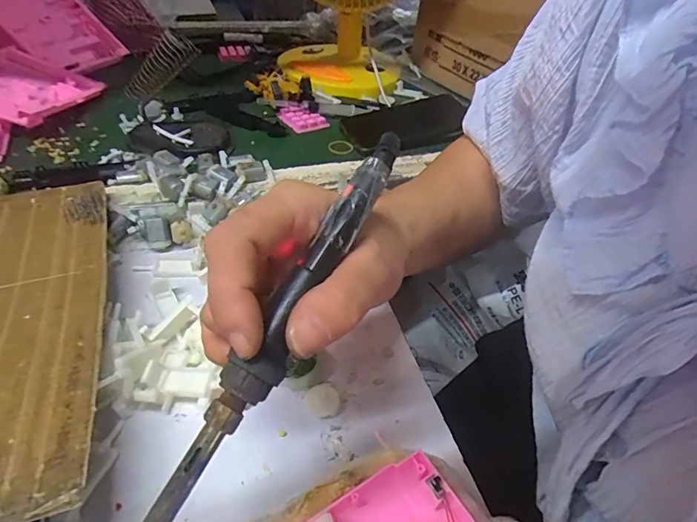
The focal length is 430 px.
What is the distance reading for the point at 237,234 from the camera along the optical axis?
0.514 feet

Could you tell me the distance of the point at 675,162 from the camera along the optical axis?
0.599ft

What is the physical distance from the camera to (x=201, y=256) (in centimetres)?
36.5

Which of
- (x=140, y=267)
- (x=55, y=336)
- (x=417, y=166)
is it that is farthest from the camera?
(x=417, y=166)

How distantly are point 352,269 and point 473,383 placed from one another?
13.67 inches

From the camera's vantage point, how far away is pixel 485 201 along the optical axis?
33.8cm

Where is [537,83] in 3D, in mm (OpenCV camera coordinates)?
(105, -98, 241)

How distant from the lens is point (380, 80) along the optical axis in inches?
25.55

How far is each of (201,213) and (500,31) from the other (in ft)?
1.604

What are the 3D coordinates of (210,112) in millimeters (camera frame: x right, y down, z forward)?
(-186, -199, 583)

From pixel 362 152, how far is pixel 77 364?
37.4 cm

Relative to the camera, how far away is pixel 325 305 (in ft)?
0.529

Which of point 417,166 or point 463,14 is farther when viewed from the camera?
point 463,14

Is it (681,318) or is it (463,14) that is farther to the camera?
(463,14)

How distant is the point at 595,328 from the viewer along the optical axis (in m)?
0.218

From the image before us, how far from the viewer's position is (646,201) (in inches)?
7.67

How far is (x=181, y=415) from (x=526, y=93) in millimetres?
289

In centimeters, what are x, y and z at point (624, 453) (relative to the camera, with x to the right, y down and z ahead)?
(13.0, 9.0, 20.4)

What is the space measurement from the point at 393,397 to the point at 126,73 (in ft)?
2.280

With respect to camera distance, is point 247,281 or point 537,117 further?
point 537,117

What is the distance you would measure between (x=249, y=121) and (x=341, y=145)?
12.5cm

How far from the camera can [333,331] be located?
0.528 feet

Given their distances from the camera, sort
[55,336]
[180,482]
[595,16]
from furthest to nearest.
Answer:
[55,336], [595,16], [180,482]
